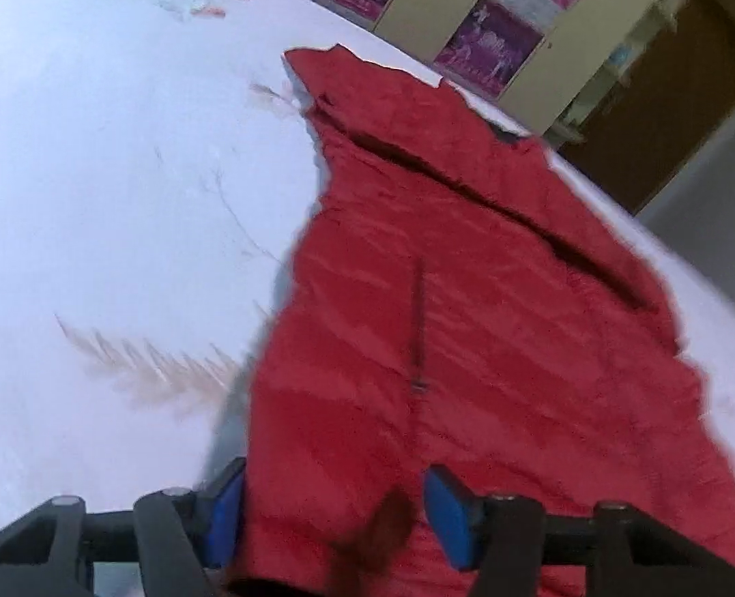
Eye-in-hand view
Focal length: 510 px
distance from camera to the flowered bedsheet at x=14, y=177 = 18.1 cm
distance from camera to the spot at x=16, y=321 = 14.3 cm
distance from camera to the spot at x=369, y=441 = 16.7 cm
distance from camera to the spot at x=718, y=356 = 64.1 cm
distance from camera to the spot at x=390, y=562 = 13.9 cm
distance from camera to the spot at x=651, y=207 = 334.2 cm
